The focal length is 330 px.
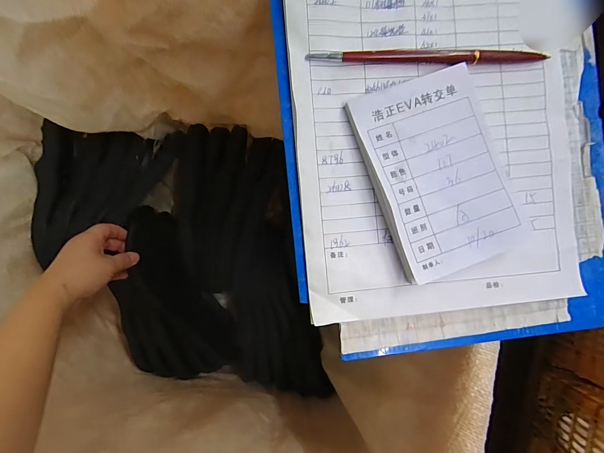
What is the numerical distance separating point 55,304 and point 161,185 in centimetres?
30.2

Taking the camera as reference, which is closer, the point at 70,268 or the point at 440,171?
the point at 440,171

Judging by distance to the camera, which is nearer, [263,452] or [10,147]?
[263,452]

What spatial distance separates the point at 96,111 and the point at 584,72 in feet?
1.533

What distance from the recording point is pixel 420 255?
206mm

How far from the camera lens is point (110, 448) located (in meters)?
0.341

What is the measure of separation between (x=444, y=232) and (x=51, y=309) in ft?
1.133

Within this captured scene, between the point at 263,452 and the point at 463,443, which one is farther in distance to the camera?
the point at 263,452

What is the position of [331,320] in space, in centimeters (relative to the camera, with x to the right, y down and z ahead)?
(1.9, 6.1, 21.1)

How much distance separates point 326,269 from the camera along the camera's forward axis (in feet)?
0.699

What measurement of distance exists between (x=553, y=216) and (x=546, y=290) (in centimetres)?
5.2

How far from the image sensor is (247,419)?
1.366ft

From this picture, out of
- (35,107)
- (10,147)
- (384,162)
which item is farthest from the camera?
(10,147)

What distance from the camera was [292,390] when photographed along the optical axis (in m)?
0.529

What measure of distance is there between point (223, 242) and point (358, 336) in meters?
0.329

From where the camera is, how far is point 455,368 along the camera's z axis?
0.235 metres

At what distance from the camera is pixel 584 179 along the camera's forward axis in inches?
9.01

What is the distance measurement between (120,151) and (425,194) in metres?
0.460

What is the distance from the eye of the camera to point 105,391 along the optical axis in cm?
45.1

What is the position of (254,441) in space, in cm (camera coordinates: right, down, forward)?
(-5.5, 25.1, 38.1)

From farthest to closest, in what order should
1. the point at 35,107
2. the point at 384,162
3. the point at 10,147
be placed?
the point at 10,147 → the point at 35,107 → the point at 384,162

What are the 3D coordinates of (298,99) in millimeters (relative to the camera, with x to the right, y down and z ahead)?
(-2, -82, 211)

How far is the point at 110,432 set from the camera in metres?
0.368
